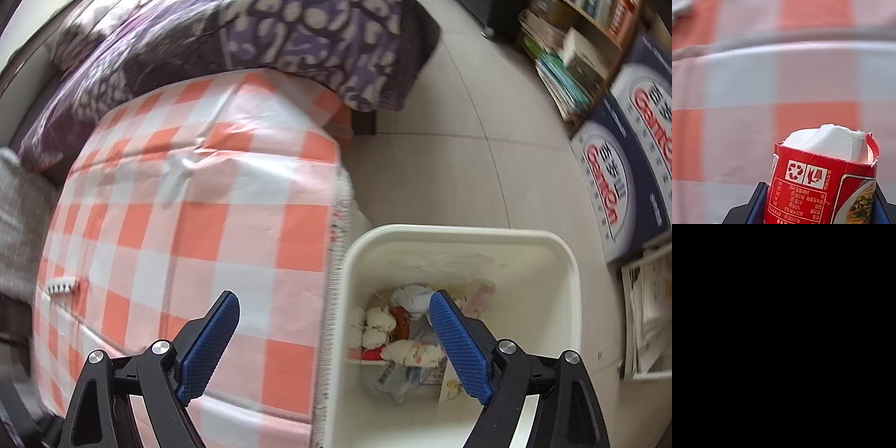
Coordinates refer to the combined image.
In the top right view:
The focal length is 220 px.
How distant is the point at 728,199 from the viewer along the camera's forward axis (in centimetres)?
16.2

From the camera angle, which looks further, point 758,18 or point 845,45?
point 758,18

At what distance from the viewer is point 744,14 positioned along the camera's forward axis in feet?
0.637

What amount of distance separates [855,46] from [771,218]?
137mm

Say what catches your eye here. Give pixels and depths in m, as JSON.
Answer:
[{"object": "orange-and-white checked tablecloth", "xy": [822, 55], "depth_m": 0.168}]

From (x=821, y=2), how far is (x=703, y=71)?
0.392 feet

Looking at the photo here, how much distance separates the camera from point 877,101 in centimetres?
15.1

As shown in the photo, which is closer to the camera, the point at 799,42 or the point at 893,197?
the point at 893,197

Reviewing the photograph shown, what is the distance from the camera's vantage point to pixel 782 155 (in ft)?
0.321

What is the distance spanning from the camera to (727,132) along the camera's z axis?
6.80 inches

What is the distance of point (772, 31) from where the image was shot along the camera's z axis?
183 millimetres

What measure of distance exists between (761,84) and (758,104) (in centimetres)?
1.6

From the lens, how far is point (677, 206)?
0.171 m

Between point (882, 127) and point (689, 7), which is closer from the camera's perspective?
point (882, 127)

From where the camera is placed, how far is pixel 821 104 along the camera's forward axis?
6.30 inches

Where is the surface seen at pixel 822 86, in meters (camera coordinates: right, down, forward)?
(0.028, -0.019, 0.163)

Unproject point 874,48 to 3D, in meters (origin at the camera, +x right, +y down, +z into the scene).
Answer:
(0.068, -0.050, 0.160)

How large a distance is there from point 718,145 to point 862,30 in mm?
147
